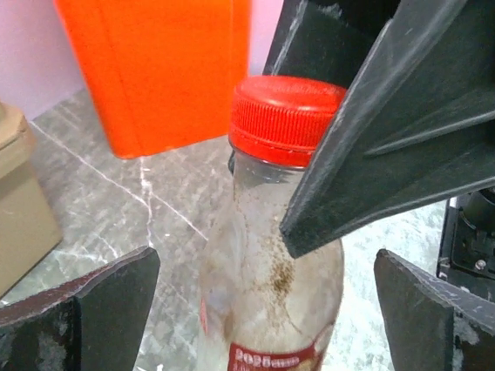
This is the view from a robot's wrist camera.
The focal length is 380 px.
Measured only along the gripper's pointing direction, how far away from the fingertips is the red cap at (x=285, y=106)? 6 millimetres
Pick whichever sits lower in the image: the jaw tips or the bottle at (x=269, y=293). the bottle at (x=269, y=293)
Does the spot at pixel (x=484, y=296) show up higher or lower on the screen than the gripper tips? lower
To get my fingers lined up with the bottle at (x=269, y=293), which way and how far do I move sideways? 3 millimetres right
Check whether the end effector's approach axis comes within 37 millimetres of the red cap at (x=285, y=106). no
